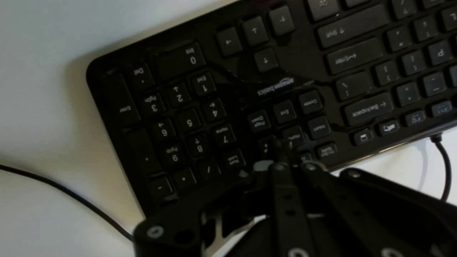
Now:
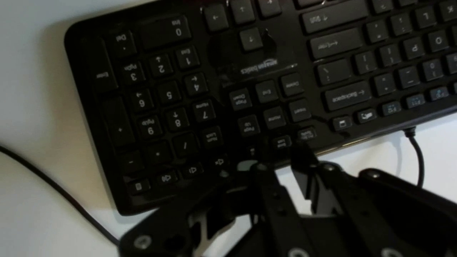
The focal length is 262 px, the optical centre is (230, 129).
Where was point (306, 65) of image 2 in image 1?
[324, 81]
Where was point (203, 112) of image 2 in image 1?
[224, 137]
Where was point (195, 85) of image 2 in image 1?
[214, 111]
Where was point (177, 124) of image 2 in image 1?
[200, 150]
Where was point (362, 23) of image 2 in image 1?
[382, 31]
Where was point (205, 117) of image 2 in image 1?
[225, 141]
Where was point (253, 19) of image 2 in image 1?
[266, 40]
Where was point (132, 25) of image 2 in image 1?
[147, 57]
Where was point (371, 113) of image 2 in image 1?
[394, 125]
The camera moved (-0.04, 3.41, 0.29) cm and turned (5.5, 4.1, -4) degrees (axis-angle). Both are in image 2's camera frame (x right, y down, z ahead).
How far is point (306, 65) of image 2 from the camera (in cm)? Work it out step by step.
In image 1: (324, 81)
Lens distortion: small
With the camera's turn undone = (324, 81) rotated by (-5.5, -4.1, 4) degrees = (305, 113)
Parallax in y = 113 - 65 = 48 px
Pixels from centre = 113 - 129 = -16 px
Depth = (focal length × move down - pixels from centre × move ahead) / parallax = (262 × 3.41 - (-16) × 0.29) / 48 = (893.42 - (-4.64)) / 48 = 898.06 / 48 = 18.7 cm
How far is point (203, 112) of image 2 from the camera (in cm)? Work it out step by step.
In image 1: (224, 137)
Lens distortion: small
With the camera's turn undone = (224, 137) rotated by (-5.5, -4.1, 4) degrees = (204, 161)
Parallax in y = 161 - 112 = 49 px
Pixels from centre = 161 - 129 = 32 px
Depth = (focal length × move down - pixels from centre × move ahead) / parallax = (262 × 3.41 - 32 × 0.29) / 49 = (893.42 - 9.28) / 49 = 884.14 / 49 = 18.0 cm
